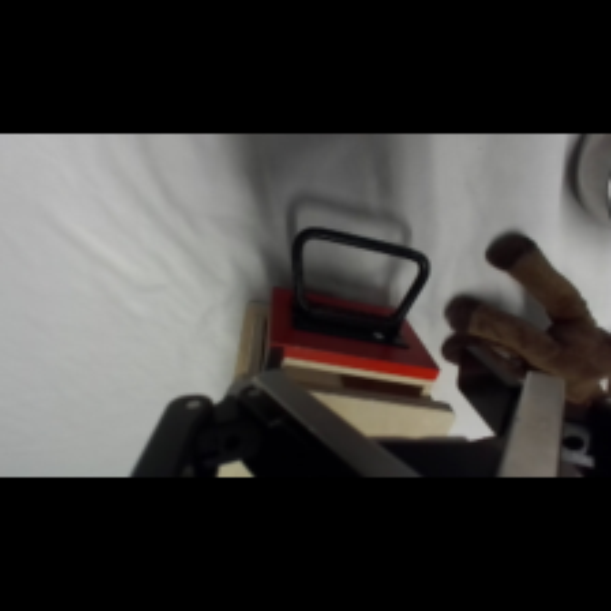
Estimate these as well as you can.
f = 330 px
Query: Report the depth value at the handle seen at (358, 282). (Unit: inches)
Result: approx. 11.7 in
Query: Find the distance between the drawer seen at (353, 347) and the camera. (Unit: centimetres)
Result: approx. 23.2 cm
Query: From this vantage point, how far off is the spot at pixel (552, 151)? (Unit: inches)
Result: approx. 10.1 in
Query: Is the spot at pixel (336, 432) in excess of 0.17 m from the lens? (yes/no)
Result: no
